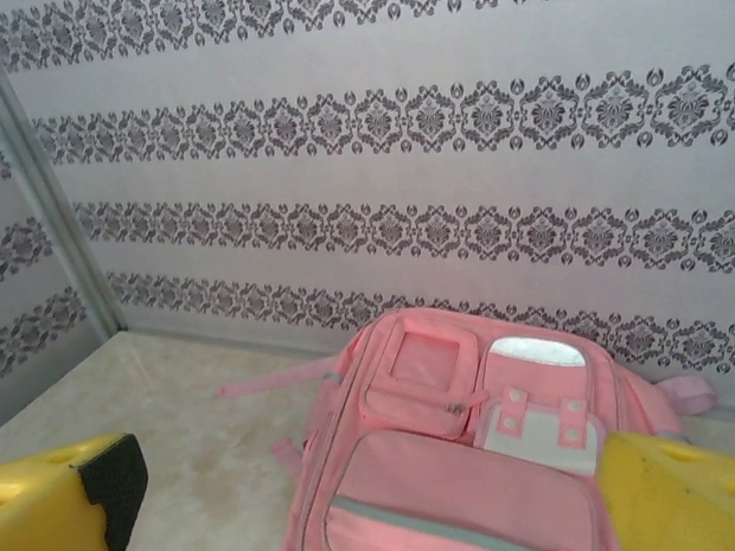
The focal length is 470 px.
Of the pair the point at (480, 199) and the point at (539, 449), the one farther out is the point at (480, 199).
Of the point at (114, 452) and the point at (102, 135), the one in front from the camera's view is the point at (114, 452).
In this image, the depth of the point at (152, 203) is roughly 27.9 in.
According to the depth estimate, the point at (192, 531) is 19.3 in from the camera.
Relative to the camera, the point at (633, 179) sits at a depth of 18.3 in.
